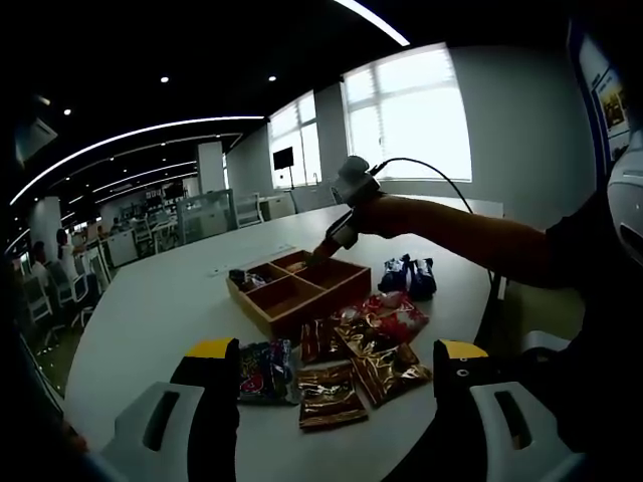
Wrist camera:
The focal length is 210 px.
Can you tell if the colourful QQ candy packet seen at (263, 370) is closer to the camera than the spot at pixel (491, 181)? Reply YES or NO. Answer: YES
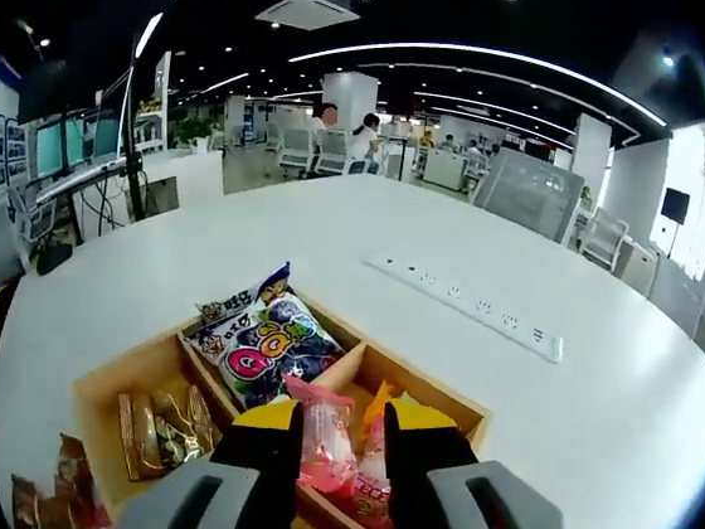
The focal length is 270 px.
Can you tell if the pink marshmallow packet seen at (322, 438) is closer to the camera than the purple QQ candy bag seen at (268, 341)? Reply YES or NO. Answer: YES
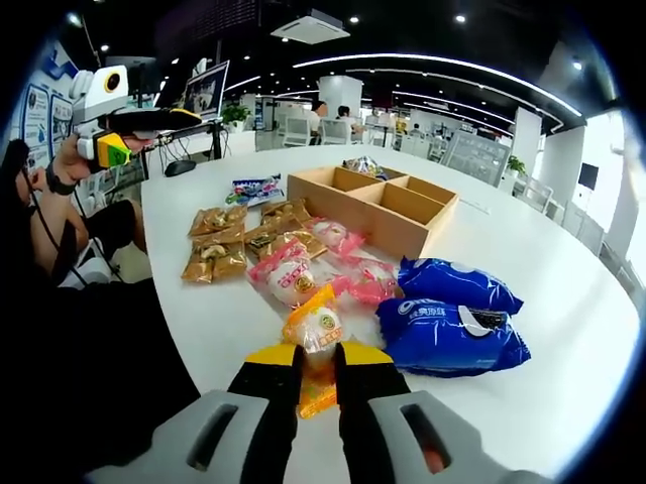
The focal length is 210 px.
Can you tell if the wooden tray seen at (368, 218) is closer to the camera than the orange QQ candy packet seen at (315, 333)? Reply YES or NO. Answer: NO
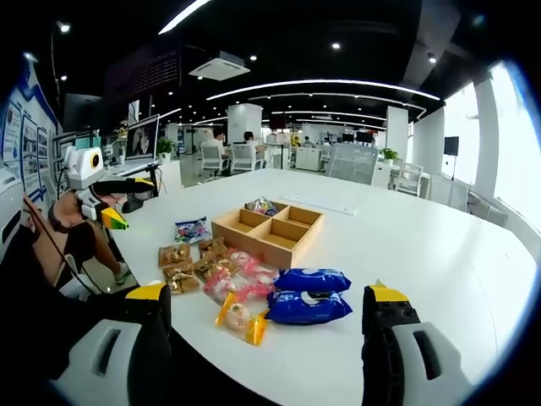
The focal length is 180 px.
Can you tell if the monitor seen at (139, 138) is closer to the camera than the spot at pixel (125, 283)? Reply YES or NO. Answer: YES
